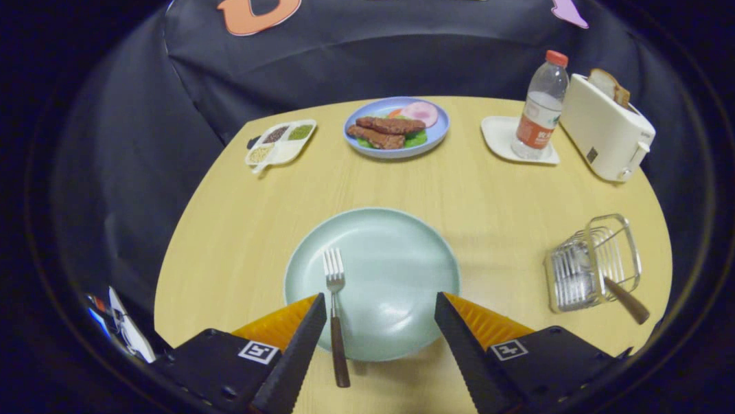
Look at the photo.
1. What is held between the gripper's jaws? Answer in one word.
Nothing
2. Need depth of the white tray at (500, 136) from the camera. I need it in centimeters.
34.6 cm
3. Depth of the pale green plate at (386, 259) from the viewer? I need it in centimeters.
25.7 cm
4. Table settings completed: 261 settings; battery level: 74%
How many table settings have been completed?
261 table settings have been completed.
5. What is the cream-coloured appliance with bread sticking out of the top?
It is a toaster.
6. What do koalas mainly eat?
Koalas mainly eat eucalyptus leaves.
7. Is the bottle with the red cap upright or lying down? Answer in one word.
Upright
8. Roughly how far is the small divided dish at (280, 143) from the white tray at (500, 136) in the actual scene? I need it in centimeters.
46.2 cm
